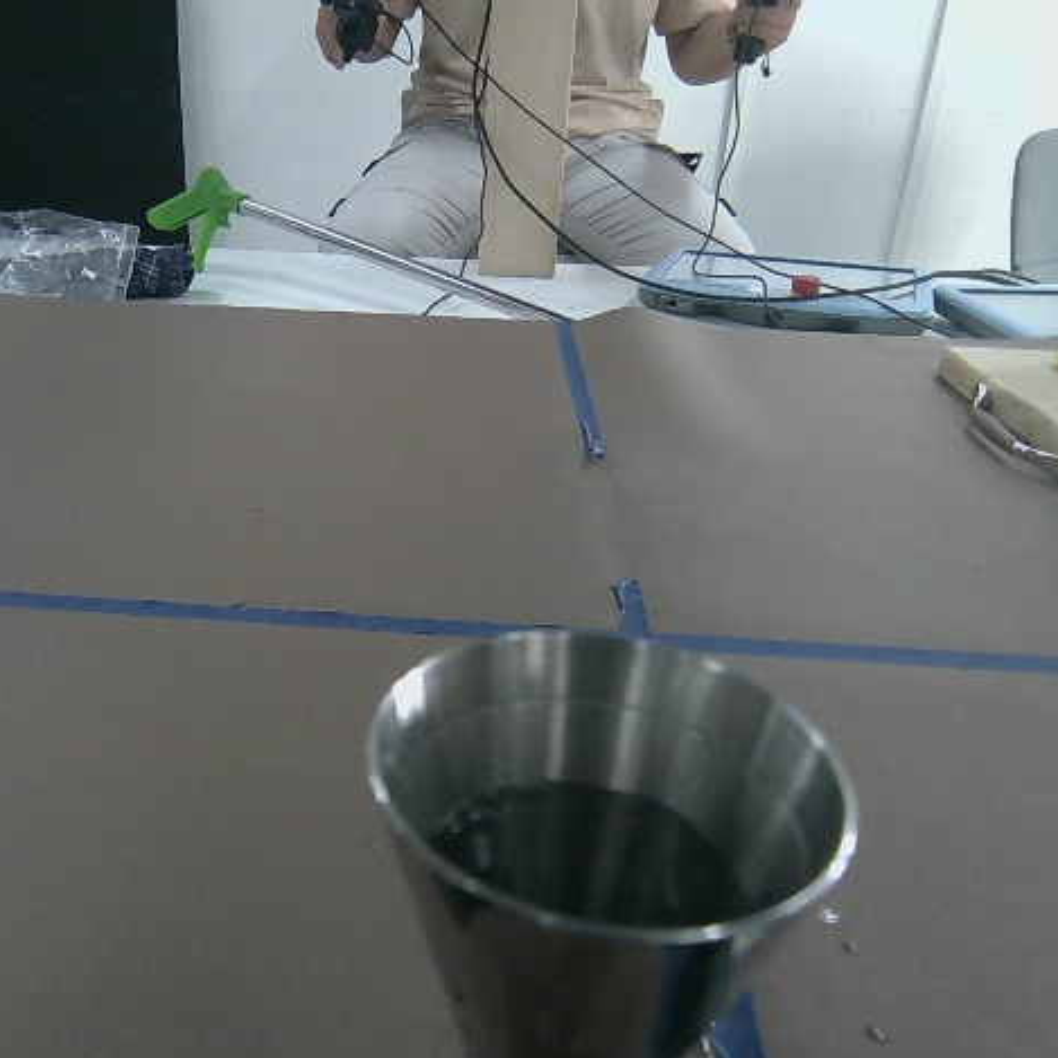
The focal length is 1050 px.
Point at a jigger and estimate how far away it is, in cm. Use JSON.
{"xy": [612, 813], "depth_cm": 12.7}
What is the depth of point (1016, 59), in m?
2.307
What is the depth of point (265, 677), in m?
0.322
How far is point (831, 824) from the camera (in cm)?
10.5
